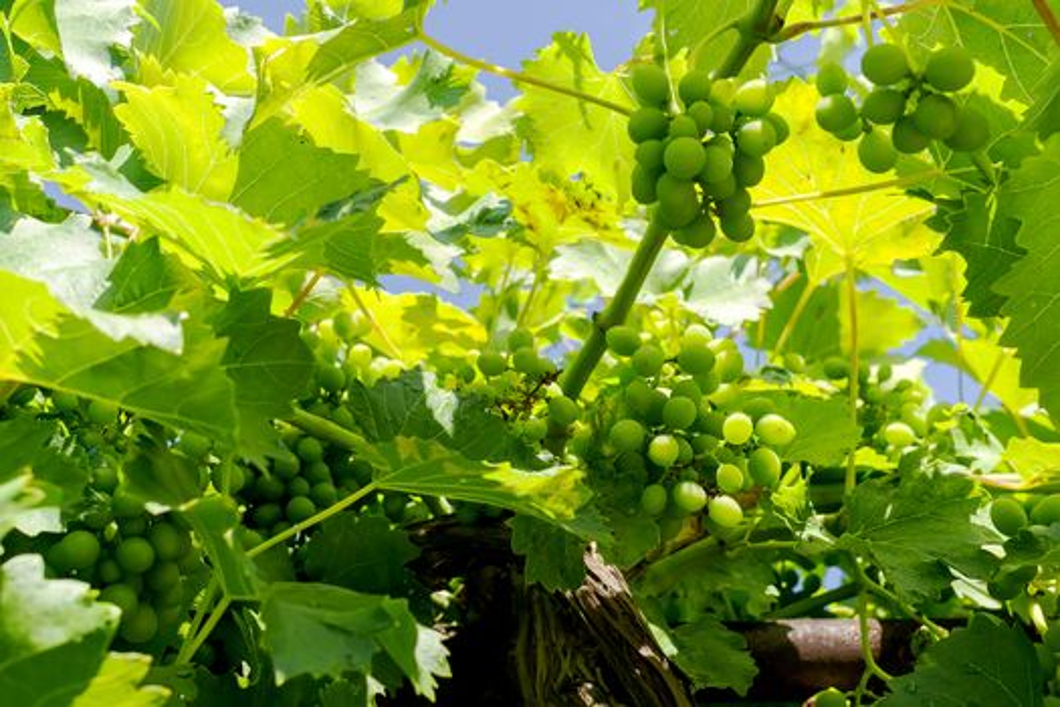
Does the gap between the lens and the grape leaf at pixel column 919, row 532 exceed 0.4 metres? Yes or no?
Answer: yes
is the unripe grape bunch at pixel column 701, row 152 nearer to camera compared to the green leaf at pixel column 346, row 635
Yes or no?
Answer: no
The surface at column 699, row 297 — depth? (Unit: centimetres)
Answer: 107.8 centimetres.
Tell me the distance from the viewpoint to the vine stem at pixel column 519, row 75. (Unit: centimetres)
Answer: Depth: 90.6 centimetres.
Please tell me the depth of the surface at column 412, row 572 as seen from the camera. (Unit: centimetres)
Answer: 90.4 centimetres, roughly.
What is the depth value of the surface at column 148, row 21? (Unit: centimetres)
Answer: Maybe 103.4 centimetres.
